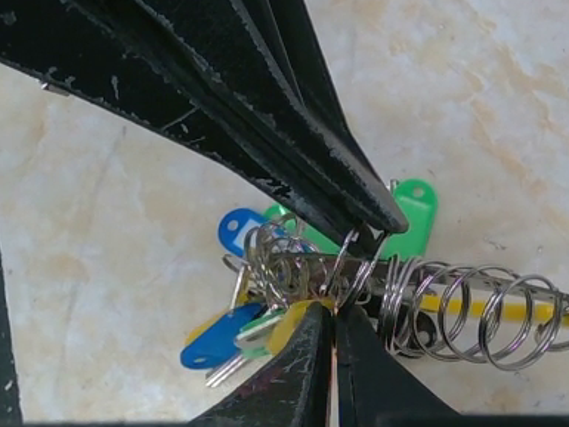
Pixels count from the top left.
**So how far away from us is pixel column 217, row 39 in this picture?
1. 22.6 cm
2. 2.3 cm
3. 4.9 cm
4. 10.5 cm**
4

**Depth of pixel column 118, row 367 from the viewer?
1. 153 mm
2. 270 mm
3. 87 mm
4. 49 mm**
2

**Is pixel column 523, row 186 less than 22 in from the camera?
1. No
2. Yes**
2

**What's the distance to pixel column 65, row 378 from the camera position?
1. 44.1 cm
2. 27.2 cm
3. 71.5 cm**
2

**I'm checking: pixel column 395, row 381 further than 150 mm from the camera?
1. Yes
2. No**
2

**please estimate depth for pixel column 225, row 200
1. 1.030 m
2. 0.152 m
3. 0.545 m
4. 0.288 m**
4

